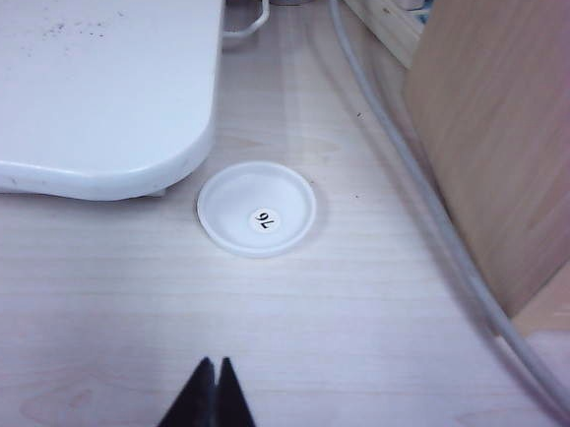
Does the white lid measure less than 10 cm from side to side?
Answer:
Yes
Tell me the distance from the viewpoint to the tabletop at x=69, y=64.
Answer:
Around 25.7 cm
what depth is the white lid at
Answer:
Around 27.0 cm
